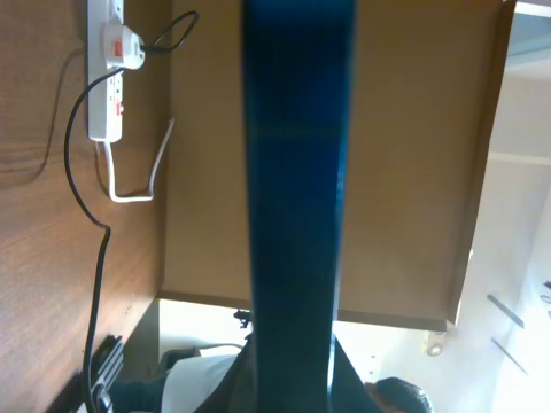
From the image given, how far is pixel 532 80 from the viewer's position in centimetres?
210.5

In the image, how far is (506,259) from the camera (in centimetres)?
271.7

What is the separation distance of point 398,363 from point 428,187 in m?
2.501

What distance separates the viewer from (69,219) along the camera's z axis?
49.3 cm

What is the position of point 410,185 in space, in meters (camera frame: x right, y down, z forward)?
(0.333, -0.053, 0.898)

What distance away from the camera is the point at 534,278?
104.00 inches

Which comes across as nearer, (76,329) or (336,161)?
(336,161)

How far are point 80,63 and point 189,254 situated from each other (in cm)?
57.5

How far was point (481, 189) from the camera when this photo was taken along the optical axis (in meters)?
0.884

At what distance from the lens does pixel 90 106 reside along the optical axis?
1.678 ft

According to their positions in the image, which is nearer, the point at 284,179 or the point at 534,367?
the point at 284,179

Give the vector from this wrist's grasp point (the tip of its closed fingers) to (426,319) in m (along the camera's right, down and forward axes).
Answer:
(0.396, 0.267, 0.867)

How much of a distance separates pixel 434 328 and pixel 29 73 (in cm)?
100.1

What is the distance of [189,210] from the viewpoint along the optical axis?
0.953 m

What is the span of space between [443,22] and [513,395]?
306.4cm

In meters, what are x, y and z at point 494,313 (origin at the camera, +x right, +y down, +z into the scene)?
(1.736, 0.852, 2.825)

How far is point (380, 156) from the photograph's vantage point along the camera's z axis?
888 millimetres

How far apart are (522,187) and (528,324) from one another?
1.023 metres

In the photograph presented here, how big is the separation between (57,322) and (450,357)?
124.34 inches

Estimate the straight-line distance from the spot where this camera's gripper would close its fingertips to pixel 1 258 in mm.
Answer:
384

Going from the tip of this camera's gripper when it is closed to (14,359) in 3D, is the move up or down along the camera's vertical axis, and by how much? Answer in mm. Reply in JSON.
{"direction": "down", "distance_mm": 126}

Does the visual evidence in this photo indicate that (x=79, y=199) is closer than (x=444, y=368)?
Yes

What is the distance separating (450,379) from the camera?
9.713 feet

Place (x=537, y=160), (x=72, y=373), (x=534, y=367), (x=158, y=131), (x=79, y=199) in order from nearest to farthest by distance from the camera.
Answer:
(x=79, y=199) → (x=72, y=373) → (x=158, y=131) → (x=537, y=160) → (x=534, y=367)

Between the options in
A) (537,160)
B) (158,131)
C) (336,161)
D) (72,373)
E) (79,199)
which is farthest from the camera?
(537,160)

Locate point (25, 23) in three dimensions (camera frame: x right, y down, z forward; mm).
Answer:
(-242, -179, 377)

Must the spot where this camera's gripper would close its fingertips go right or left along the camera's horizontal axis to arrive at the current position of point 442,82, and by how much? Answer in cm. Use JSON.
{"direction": "right", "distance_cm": 39.0}
